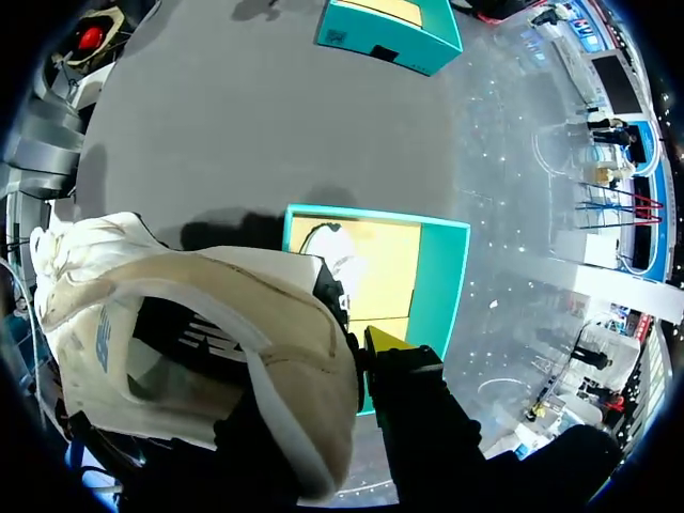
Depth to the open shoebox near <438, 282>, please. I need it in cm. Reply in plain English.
The camera is 41.1 cm from the open shoebox near <438, 282>.
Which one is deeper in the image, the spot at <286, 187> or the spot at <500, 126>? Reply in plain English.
That's the spot at <500, 126>.
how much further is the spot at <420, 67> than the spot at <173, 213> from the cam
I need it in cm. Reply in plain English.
by 6.9 cm
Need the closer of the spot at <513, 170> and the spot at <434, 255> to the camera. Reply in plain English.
That would be the spot at <434, 255>.
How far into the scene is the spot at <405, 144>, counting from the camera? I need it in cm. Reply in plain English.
Around 44.8 cm.
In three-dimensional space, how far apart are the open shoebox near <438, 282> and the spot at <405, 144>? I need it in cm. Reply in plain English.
About 29.8 cm apart.
